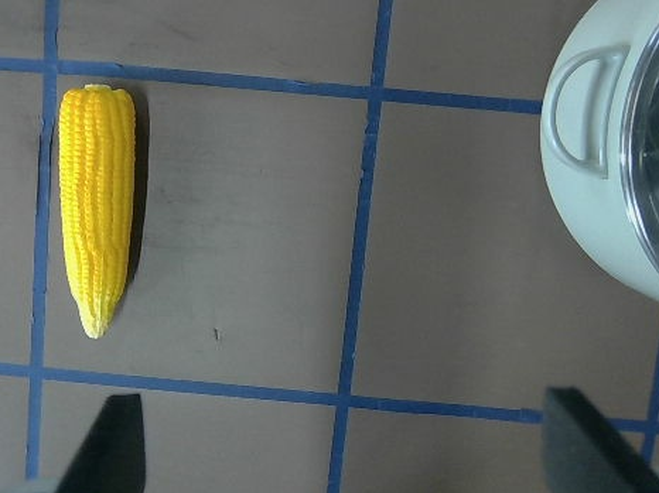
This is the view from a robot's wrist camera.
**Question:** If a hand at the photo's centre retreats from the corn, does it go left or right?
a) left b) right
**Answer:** b

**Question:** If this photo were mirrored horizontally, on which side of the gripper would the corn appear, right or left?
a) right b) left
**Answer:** a

